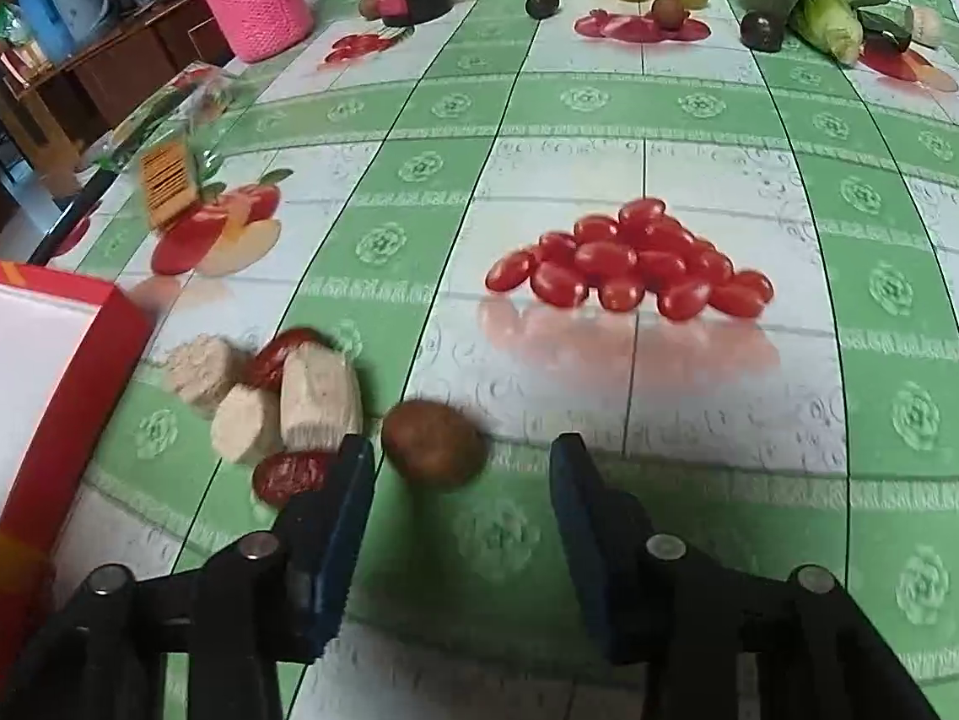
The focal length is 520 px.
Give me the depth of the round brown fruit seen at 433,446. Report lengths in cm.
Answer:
Approx. 12.5 cm
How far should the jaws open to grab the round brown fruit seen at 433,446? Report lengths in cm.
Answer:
Approx. 2.7 cm
